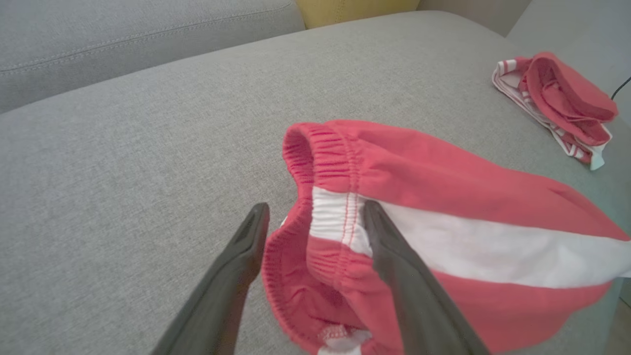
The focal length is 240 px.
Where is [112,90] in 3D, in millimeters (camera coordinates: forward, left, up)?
(225, 197, 94)

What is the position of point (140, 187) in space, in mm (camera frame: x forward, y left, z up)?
(165, 122, 1)

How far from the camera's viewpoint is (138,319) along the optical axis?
0.12 m

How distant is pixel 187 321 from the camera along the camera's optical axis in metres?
0.06

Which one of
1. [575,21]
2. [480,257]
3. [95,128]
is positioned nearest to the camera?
[480,257]

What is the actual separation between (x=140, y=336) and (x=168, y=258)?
41 millimetres

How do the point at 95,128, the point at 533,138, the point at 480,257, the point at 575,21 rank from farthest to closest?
the point at 575,21 > the point at 533,138 > the point at 95,128 > the point at 480,257

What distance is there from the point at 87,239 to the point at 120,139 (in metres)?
0.09

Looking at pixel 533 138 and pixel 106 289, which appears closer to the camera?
pixel 106 289

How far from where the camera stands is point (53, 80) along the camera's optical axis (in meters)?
0.30

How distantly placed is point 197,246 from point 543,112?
0.38 m

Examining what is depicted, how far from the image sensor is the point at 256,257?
8.1 centimetres

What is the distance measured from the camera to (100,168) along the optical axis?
0.17m

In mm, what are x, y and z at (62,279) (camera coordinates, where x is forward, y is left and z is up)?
(129, 144, -52)

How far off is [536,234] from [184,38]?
494 mm

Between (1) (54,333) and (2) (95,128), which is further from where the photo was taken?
(2) (95,128)

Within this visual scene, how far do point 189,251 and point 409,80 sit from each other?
0.936 ft

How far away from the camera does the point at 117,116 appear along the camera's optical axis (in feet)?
0.66

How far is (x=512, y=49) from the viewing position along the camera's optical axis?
1.380 feet

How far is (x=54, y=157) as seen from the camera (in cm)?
17.1

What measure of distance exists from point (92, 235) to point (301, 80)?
0.720 ft

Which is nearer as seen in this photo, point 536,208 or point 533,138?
point 536,208

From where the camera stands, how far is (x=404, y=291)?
69 millimetres
